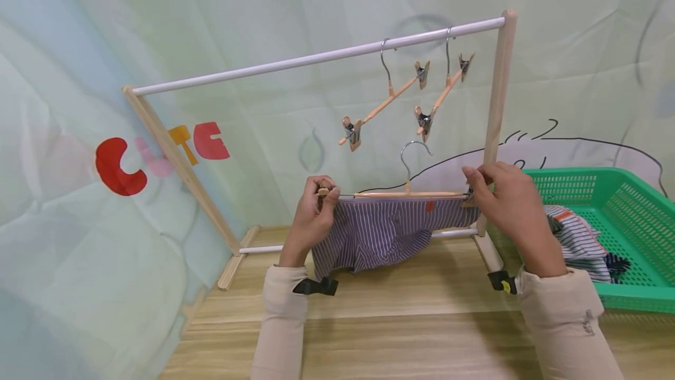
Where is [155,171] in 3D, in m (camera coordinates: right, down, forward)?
(-0.355, -0.037, 0.476)

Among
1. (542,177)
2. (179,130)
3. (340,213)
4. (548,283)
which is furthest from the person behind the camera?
(542,177)

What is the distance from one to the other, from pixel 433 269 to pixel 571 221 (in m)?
0.252

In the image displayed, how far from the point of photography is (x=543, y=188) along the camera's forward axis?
0.604 metres

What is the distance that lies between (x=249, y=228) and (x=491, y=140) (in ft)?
2.113

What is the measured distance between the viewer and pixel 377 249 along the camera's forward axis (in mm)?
467

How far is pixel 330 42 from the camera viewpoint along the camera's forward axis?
0.469 meters

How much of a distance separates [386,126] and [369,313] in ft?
1.387

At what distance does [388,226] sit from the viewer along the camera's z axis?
44.1 centimetres

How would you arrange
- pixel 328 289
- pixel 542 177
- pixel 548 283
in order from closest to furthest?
pixel 548 283 → pixel 328 289 → pixel 542 177

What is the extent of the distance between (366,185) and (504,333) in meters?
0.412

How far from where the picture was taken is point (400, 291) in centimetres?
50.4

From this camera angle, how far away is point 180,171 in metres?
0.510

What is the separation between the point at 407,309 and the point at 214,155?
0.558 m

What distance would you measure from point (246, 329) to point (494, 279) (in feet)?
1.426

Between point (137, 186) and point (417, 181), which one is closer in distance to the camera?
point (137, 186)

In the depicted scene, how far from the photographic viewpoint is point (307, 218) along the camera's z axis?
37.7 centimetres

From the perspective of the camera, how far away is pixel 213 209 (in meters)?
0.576

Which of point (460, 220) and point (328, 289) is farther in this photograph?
point (460, 220)

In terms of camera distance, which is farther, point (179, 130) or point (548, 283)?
point (179, 130)

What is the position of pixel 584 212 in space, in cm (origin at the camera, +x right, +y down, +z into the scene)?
(54.1, 5.7, 59.1)

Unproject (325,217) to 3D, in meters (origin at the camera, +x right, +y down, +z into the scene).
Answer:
(-0.033, 0.045, 0.379)

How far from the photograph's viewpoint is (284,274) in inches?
14.00
